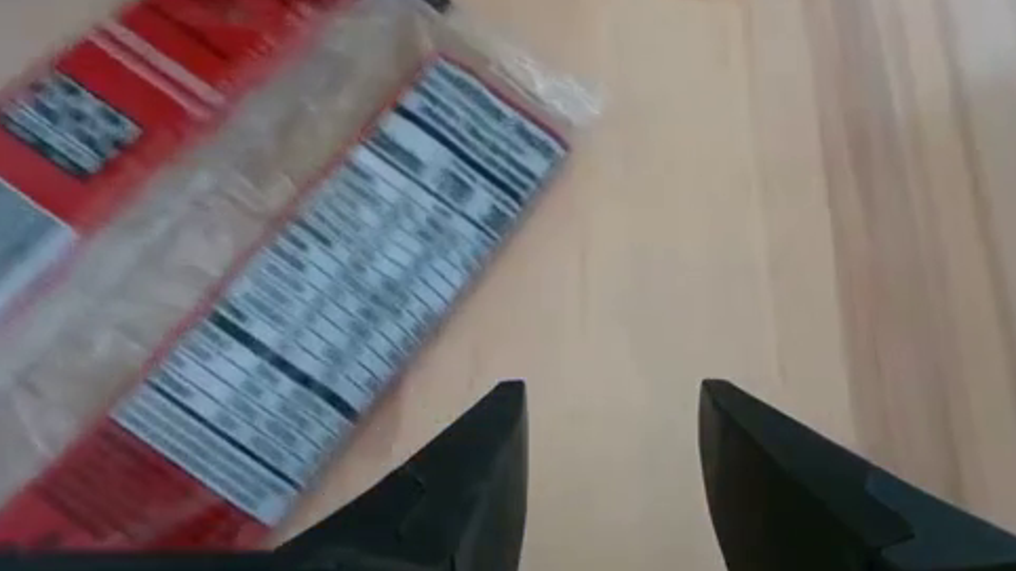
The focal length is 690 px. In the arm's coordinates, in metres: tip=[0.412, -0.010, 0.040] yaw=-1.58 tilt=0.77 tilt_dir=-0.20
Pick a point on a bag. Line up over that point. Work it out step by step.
Bag: pixel (203, 266)
Going straight down, the gripper lands at: (568, 450)
Offset right in the image: about -0.082 m
Offset up in the image: about 0.037 m
Image right, in the arm's axes = (cos(yaw), sin(yaw)) = (cos(-1.58), sin(-1.58)) = (-0.009, -1.000)
Image up, in the arm's axes = (-sin(yaw), cos(yaw)) = (1.000, -0.009)
Move = offset right * image right + offset up * image up = -0.082 * (-0.009, -1.000) + 0.037 * (1.000, -0.009) = (0.038, 0.082) m
New position = tip + move = (0.412, -0.010) + (0.038, 0.082) = (0.450, 0.072) m
Distance to move = sqrt(0.038^2 + 0.082^2) = 0.090 m
Lined up before the move (within 0.02 m)? 0.090 >= 0.02, so no
